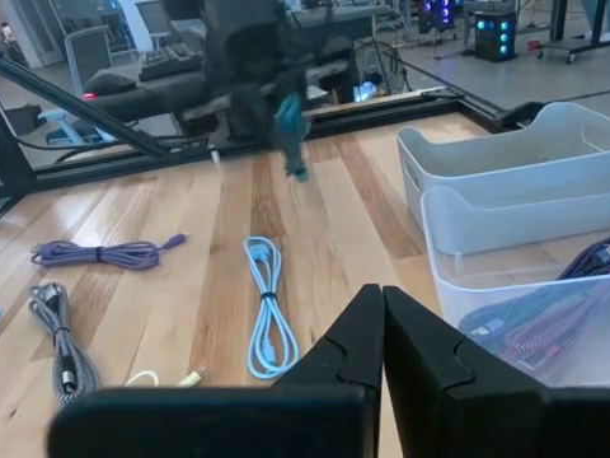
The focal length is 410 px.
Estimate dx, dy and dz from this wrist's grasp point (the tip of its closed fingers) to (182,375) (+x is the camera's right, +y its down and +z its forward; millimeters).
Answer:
(-109, 87, 199)

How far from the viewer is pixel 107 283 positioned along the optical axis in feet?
1.414

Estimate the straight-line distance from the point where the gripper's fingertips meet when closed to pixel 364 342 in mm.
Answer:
37

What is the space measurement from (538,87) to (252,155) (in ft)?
10.983

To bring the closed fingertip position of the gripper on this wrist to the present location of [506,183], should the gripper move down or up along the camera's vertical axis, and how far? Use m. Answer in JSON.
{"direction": "up", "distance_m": 0.054}

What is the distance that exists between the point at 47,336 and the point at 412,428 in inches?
15.28

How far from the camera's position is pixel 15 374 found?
34.1 cm

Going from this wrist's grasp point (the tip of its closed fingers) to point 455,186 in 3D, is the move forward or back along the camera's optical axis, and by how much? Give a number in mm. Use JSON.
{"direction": "forward", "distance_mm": 202}

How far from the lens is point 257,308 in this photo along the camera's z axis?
0.354m

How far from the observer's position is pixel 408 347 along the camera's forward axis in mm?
74

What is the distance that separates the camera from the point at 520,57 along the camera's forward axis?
4001 millimetres

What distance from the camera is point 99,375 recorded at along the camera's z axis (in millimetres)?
321

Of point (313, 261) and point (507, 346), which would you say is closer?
point (507, 346)

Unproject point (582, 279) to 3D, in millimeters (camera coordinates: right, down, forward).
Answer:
(127, 23, 178)

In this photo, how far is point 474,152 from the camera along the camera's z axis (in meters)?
0.442

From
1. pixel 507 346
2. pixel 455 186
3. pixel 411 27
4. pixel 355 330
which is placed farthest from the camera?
pixel 411 27

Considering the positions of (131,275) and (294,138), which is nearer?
(294,138)

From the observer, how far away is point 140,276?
1.408 ft

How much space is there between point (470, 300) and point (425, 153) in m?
0.270

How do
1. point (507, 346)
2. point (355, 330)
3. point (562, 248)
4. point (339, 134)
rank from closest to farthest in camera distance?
point (355, 330) < point (507, 346) < point (562, 248) < point (339, 134)

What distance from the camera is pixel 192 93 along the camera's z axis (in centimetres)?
39.1

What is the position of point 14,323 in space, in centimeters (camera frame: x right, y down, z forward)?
(-26.3, 8.6, 40.0)

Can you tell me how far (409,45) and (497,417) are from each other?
5453mm

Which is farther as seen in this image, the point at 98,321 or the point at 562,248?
the point at 98,321

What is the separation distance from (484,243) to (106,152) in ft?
2.181

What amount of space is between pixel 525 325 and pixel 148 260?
36.2 centimetres

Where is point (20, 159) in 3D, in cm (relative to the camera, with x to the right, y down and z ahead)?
(-43.3, -10.6, 67.5)
